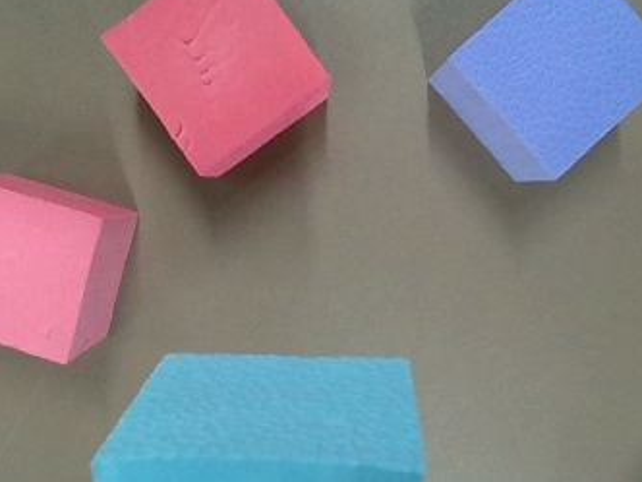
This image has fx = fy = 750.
Input: How far away from the viewer does pixel (294,254) sit?
[A] 514mm
[B] 341mm
Output: B
Input: Distance between pixel (577,202) and pixel (279,204) please
[A] 134mm
[B] 258mm
[C] 496mm
[D] 954mm
Output: A
Input: How much farther from the viewer is pixel (391,132) than pixel (561,76)?
[A] 98mm
[B] 62mm
Output: B
